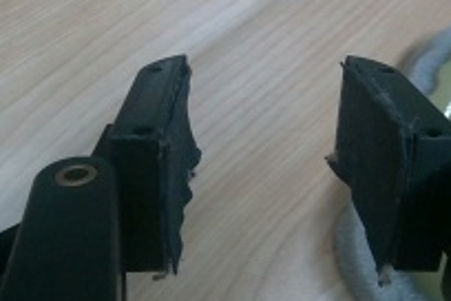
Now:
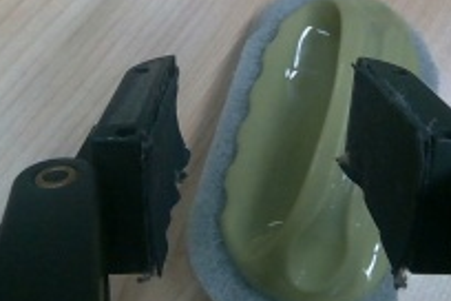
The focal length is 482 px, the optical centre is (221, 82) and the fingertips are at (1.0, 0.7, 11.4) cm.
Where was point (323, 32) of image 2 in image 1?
out of view
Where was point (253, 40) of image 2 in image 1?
[425, 59]
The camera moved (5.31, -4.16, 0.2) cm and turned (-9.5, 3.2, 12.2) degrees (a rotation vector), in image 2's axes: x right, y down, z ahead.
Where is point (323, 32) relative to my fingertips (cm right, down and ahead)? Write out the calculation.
Match in image 1: out of view, so can't triangulate
Estimated depth ≈ 18.1 cm
Right of the camera = (x - centre x) * depth / focal length = (323 - 221) * 18.1 / 482 = 3.8 cm
Down from the camera = (y - centre y) * depth / focal length = (32 - 82) * 18.1 / 482 = -1.9 cm
Offset = (right, down, depth) - fingertips = (3.8, -1.9, 18.1) - (1.0, 0.7, 11.4) = (2.8, -2.6, 6.7) cm
Between the fingers? no
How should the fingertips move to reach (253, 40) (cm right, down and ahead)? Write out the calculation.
Match in image 1: (425, 59)
Lens distortion: small
With the camera's turn undone = (425, 59) rotated by (9.5, -3.2, -12.2) degrees = (382, -61)
Disparity in x = 382 - 253 = 129 px
Pixels from centre = 382 - 221 = 161 px
Depth = (focal length * move right - pixels from centre * move ahead) / disparity = (482 * 5.31 - 161 * 0.2) / 129 = (2559.42 - 32.2) / 129 = 2527.22 / 129 = 19.6 cm
Right of the camera = (x - centre x) * depth / focal length = (253 - 221) * 19.6 / 482 = 1.3 cm
Down from the camera = (y - centre y) * depth / focal length = (40 - 82) * 19.6 / 482 = -1.7 cm
Offset = (right, down, depth) - fingertips = (1.3, -1.7, 19.6) - (1.0, 0.7, 11.4) = (0.3, -2.4, 8.2) cm
Between the fingers? no
